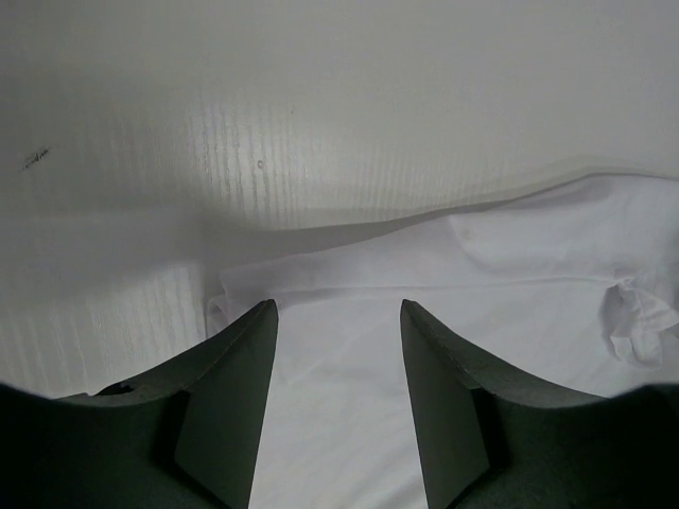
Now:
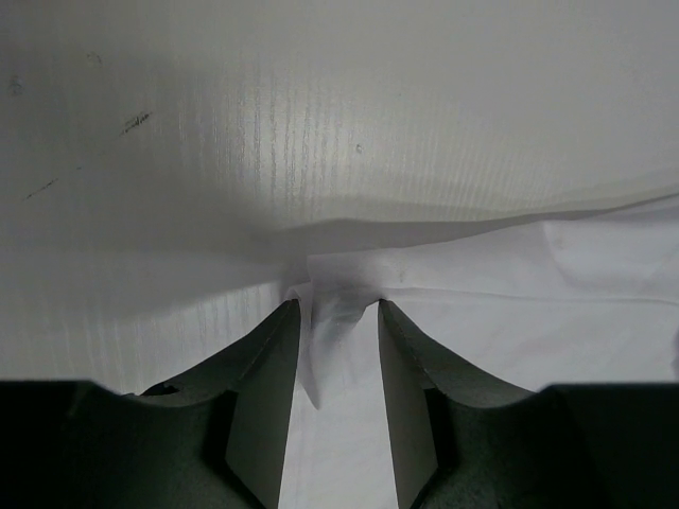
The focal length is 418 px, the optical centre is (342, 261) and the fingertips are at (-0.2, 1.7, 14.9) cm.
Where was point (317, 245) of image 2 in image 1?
[228, 258]
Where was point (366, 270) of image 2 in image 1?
[278, 277]
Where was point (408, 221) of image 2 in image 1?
[318, 226]
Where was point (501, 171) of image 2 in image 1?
[402, 173]
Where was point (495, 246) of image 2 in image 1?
[406, 242]
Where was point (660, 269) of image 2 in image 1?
[571, 250]
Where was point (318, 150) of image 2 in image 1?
[220, 169]
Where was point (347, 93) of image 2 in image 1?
[241, 115]
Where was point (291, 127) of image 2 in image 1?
[190, 151]
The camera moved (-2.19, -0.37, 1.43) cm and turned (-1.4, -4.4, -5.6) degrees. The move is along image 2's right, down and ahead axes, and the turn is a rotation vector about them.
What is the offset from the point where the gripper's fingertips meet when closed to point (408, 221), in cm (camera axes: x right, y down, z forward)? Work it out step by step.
Match in image 1: (318, 226)
Lens distortion: small
With the camera's turn undone = (318, 226) rotated by (1.4, 4.4, 5.6) degrees = (354, 215)
Parallax in x = 354 - 408 = -54 px
Pixels from centre = 354 - 342 = 12 px
Depth = (focal length * move right - pixels from centre * move ahead) / parallax = (418 * (-2.19) - 12 * 1.43) / (-54) = (-915.42 - 17.16) / (-54) = -932.58 / (-54) = 17.3 cm
Right of the camera = (x - centre x) * depth / focal length = (408 - 342) * 17.3 / 418 = 2.7 cm
Down from the camera = (y - centre y) * depth / focal length = (221 - 261) * 17.3 / 418 = -1.7 cm
Offset = (right, down, depth) - fingertips = (2.7, -1.7, 17.3) - (-0.2, 1.7, 14.9) = (2.9, -3.4, 2.4) cm
Would closing now pinch that exact spot? no
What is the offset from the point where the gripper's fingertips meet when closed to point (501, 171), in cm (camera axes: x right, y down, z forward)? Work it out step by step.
Match in image 1: (402, 173)
Lens distortion: small
With the camera's turn undone = (402, 173) rotated by (1.4, 4.4, 5.6) degrees = (445, 169)
Parallax in x = 445 - 501 = -56 px
Pixels from centre = 445 - 342 = 103 px
Depth = (focal length * move right - pixels from centre * move ahead) / parallax = (418 * (-2.19) - 103 * 1.43) / (-56) = (-915.42 - 147.29) / (-56) = -1062.71 / (-56) = 19.0 cm
Right of the camera = (x - centre x) * depth / focal length = (501 - 342) * 19.0 / 418 = 7.2 cm
Down from the camera = (y - centre y) * depth / focal length = (171 - 261) * 19.0 / 418 = -4.1 cm
Offset = (right, down, depth) - fingertips = (7.2, -4.1, 19.0) - (-0.2, 1.7, 14.9) = (7.4, -5.8, 4.1) cm
Would closing now pinch that exact spot? no
